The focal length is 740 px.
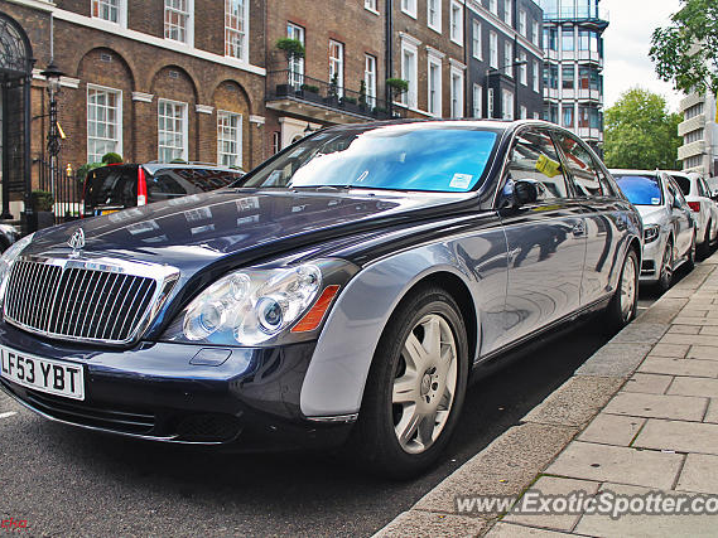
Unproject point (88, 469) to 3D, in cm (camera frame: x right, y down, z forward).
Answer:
(-110, 82, 300)

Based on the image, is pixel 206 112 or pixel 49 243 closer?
pixel 49 243

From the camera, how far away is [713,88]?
18.1 meters

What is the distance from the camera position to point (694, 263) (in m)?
12.2

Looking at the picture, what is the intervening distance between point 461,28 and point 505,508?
3848cm

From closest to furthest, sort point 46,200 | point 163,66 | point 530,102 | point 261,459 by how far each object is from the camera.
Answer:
point 261,459, point 46,200, point 163,66, point 530,102

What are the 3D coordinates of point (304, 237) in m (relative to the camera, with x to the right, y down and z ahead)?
(-0.20, -0.12, 2.76)

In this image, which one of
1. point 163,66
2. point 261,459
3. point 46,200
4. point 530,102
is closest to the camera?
point 261,459

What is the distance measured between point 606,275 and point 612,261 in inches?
6.7

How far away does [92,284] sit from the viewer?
8.99ft

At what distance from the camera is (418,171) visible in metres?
3.91

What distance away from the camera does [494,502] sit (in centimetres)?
246

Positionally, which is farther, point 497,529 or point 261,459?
point 261,459

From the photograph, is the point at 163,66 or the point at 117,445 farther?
the point at 163,66

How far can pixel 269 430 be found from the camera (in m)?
2.43

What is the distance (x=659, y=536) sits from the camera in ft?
7.15

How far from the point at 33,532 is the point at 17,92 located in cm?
1652

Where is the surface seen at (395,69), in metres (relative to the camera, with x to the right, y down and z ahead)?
(1.55, -8.46, 31.32)

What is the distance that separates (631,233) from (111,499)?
452 cm

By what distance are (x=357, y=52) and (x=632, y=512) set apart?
1102 inches

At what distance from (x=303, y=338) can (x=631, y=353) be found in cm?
293

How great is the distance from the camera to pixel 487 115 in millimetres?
42501

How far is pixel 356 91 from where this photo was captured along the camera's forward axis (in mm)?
28734
